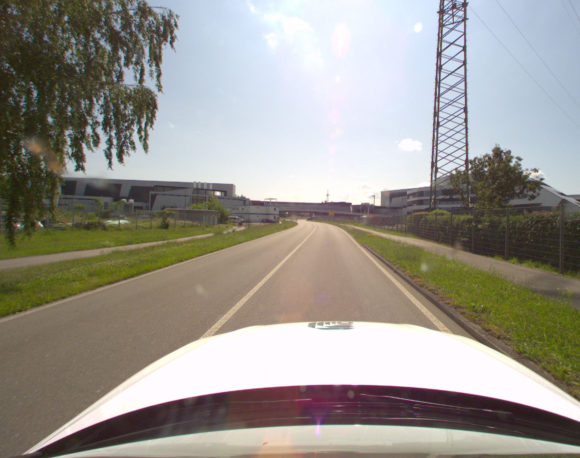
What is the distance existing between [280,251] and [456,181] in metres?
10.2

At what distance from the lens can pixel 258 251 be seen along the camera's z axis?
13.1 meters

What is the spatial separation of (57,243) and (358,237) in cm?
1934

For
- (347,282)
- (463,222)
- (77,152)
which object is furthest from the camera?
(463,222)

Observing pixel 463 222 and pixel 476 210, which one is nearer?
pixel 476 210

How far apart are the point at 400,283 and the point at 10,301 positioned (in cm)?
752

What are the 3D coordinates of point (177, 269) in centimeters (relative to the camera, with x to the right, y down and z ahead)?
(-330, 120, 906)

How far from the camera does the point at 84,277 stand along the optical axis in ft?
25.0

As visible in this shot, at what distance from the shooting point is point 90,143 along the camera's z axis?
9653 millimetres

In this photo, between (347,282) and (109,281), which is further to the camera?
(109,281)

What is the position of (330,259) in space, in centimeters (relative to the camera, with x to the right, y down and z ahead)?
(157, 111, 1035)

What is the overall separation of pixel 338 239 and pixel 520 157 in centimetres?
1170

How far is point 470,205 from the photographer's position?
45.1 feet

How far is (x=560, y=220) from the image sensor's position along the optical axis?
701 centimetres

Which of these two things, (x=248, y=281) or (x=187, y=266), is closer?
(x=248, y=281)

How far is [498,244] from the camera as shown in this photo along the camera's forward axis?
10.5 metres

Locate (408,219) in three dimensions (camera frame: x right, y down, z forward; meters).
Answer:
(11.47, -0.84, 25.34)

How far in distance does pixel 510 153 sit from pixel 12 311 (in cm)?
1829

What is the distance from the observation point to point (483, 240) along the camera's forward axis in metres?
12.0

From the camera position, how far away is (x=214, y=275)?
26.1 ft

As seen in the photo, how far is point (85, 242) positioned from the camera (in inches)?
837

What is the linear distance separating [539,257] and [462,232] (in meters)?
4.91

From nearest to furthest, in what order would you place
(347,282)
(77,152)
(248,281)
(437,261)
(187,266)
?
(347,282) → (248,281) → (437,261) → (187,266) → (77,152)
